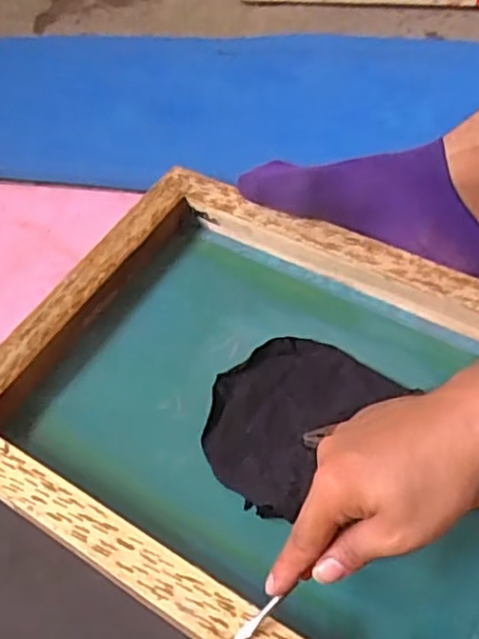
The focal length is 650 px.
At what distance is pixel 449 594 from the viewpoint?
0.47 meters

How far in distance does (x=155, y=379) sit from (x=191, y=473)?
0.10 m

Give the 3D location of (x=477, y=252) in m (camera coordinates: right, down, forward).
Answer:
(0.199, -0.054, 0.593)

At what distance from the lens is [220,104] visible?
2.784ft

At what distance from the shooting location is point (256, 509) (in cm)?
49.0

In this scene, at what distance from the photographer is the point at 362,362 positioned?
58.3cm

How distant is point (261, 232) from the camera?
25.33 inches

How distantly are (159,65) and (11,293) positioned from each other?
398 millimetres

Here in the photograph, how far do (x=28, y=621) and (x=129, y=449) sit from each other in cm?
15.1

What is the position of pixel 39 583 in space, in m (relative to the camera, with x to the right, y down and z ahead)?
(-0.149, 0.197, 0.458)

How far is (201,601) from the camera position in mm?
427

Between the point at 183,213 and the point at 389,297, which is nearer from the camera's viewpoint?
the point at 389,297

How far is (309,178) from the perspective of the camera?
625 millimetres

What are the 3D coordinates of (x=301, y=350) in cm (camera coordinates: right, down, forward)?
(5.2, 3.0, 58.6)

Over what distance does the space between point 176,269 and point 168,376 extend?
130mm

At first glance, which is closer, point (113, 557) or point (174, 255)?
point (113, 557)

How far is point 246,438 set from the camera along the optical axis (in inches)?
21.04

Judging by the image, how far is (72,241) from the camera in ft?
2.18

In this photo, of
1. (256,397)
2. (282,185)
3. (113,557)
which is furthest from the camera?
(282,185)

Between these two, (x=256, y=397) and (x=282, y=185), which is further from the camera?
(x=282, y=185)

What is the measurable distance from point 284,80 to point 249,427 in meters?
0.48

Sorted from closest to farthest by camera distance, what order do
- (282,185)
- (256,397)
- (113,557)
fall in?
(113,557)
(256,397)
(282,185)

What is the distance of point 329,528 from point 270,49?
0.65 meters
